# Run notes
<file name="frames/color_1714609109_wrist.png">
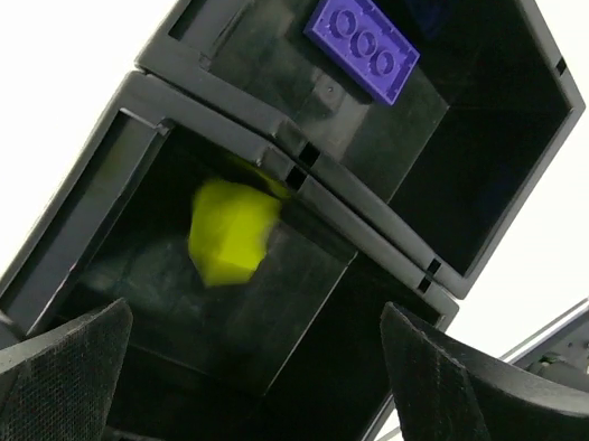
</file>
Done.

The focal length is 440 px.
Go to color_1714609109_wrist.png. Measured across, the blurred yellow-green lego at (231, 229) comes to 33 millimeters.
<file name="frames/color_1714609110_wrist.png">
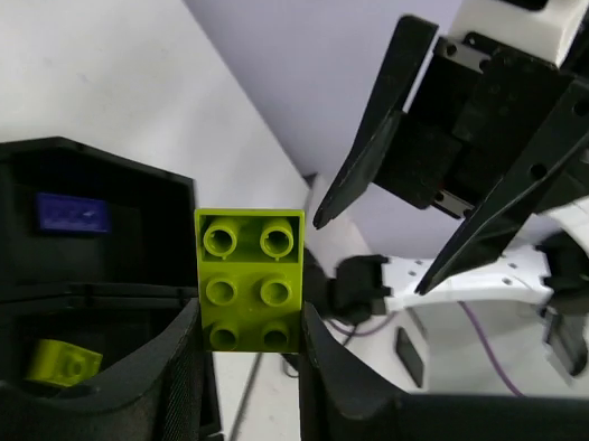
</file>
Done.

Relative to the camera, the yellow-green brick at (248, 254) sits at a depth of 131 millimeters.
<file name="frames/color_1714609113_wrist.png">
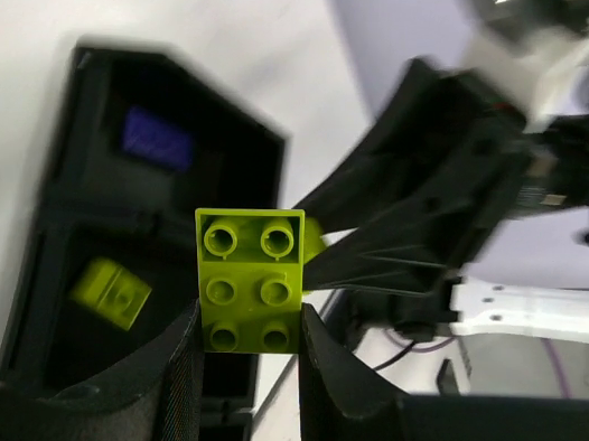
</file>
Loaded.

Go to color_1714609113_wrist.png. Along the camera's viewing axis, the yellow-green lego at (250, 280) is 132 millimeters out.
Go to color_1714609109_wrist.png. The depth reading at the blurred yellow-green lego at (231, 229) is 179 millimeters.
